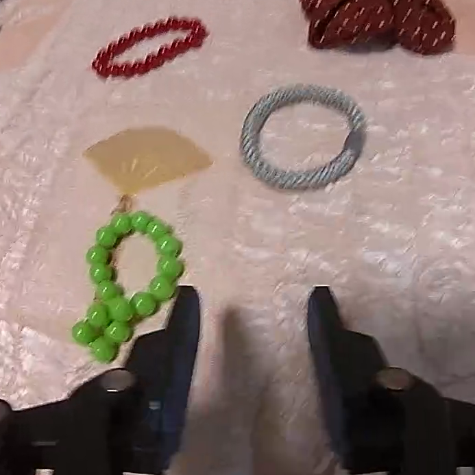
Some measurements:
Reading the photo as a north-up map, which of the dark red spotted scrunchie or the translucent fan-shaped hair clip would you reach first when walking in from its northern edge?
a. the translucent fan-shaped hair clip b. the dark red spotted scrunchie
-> b
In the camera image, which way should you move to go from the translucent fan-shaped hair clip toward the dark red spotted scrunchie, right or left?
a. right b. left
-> a
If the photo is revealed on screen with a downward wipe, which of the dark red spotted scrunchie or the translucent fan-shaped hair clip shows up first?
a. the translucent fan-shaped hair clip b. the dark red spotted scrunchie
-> b
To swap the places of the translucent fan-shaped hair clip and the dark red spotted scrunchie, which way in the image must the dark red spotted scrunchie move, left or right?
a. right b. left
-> b
